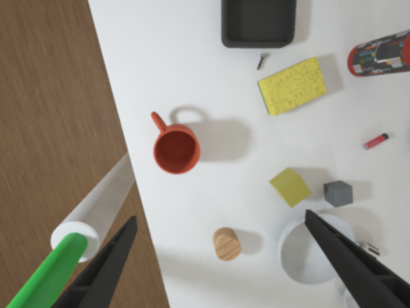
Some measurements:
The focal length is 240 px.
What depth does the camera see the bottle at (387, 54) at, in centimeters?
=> About 37.2 centimeters.
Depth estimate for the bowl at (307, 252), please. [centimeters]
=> About 54.4 centimeters.
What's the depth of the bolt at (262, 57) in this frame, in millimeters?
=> About 434 millimeters.
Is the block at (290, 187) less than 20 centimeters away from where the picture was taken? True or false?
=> False.
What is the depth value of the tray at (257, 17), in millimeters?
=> About 421 millimeters.
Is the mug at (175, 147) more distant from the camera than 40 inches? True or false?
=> False.
